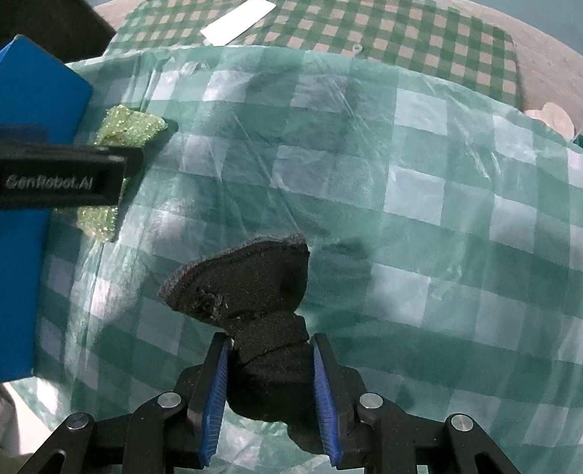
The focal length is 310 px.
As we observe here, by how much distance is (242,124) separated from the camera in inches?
7.87

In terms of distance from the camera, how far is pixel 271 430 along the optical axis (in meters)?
0.16

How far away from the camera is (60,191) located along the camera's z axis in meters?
0.09

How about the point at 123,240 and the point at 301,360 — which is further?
the point at 123,240

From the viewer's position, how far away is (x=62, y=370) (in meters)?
0.20

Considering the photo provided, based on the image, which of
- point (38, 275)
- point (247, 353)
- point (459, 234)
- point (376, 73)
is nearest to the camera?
point (247, 353)

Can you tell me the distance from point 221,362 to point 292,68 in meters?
0.20

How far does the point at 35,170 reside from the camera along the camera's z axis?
0.248ft

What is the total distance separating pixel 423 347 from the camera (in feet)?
0.50

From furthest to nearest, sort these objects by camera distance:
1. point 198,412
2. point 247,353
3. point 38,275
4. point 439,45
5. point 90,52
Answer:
point 90,52 → point 439,45 → point 38,275 → point 247,353 → point 198,412

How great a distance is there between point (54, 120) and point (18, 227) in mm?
103

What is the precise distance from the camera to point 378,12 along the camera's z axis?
22.51 inches

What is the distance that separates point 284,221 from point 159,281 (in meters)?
0.09

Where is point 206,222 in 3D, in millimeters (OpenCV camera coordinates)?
(-54, -10, 191)

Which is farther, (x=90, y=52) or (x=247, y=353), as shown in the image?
(x=90, y=52)

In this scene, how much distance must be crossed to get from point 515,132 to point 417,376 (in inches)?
6.82

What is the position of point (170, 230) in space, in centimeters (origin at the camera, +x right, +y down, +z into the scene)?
(-8.0, -0.6, 19.5)

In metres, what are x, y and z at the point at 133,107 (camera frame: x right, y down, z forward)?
(-0.134, -0.116, 0.225)

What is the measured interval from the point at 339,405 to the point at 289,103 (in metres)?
0.18

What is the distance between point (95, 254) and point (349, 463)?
8.89 inches

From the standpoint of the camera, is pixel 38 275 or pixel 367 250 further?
pixel 38 275

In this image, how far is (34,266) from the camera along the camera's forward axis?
21.0 centimetres

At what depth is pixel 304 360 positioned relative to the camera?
0.11 metres
